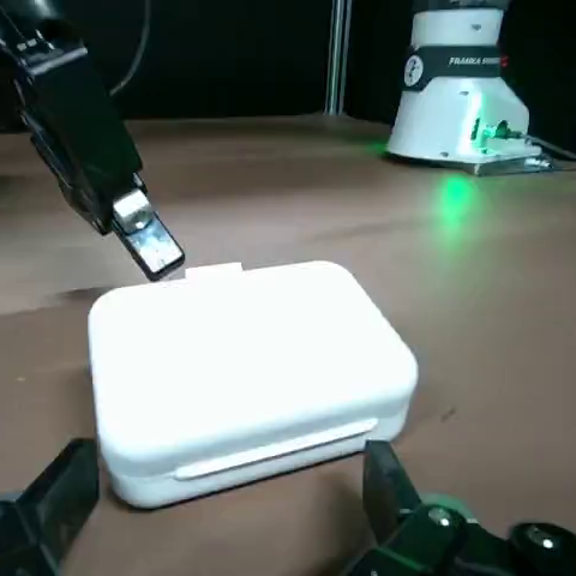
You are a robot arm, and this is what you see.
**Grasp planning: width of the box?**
104 millimetres.

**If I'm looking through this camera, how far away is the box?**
151 millimetres.

